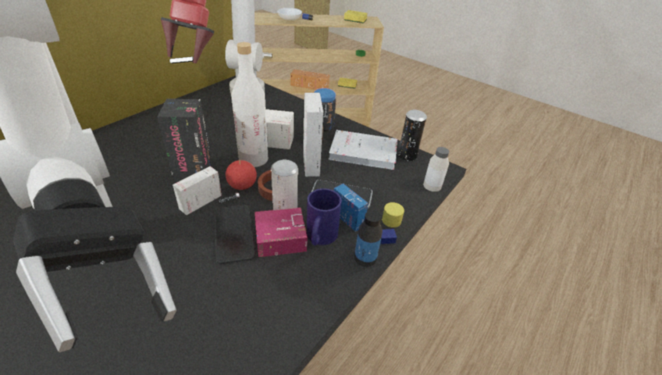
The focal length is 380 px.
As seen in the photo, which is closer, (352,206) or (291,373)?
(291,373)

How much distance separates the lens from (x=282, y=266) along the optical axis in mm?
749

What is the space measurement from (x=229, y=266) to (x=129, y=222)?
31.3 centimetres

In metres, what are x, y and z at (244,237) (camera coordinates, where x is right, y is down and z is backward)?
(-0.178, 0.102, -0.790)

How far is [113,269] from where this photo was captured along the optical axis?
72.0 centimetres

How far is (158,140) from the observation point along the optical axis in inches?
41.50

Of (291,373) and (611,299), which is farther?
(611,299)

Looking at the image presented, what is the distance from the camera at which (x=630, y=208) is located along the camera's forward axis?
232.6cm

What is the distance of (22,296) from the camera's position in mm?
665

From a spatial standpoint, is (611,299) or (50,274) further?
(611,299)

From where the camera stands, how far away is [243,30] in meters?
1.156

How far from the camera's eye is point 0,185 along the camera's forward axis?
0.877 metres

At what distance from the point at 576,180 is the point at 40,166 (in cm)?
284.3

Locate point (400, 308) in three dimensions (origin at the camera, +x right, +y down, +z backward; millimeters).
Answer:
(310, 535, -1697)

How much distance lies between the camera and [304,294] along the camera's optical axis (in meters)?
0.702

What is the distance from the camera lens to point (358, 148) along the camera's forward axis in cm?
104.2

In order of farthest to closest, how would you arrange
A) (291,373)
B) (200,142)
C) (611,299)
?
1. (611,299)
2. (200,142)
3. (291,373)

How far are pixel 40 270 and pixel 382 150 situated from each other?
81.5 cm

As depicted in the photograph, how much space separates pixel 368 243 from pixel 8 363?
597 millimetres

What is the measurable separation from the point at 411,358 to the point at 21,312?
130.3 cm

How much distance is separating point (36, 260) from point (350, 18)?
1829mm

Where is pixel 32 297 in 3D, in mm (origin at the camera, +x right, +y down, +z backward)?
(-277, 102, -355)

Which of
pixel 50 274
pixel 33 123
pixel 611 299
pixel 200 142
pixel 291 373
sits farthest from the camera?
pixel 611 299
